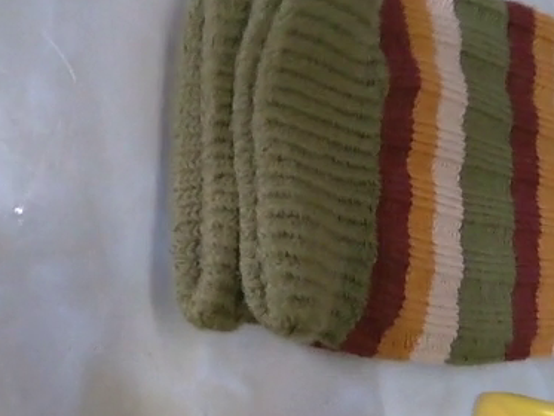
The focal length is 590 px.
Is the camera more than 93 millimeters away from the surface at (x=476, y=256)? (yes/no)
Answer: Yes.
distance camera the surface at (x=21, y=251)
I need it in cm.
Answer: 10.4
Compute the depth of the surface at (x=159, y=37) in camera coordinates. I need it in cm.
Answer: 12.0
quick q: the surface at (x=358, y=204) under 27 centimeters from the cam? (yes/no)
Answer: Yes.
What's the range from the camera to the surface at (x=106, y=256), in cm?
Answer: 11.1
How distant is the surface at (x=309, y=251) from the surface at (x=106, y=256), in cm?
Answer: 3.9
